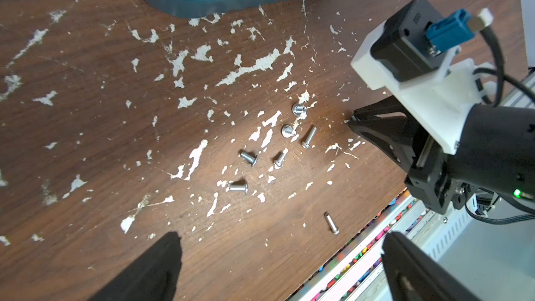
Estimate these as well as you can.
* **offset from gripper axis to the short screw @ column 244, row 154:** 1.3 inches left, 1.0 inches down.
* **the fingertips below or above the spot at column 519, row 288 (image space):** Above.
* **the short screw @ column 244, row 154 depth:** 7.7 inches.
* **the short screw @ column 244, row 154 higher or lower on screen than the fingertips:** Higher.
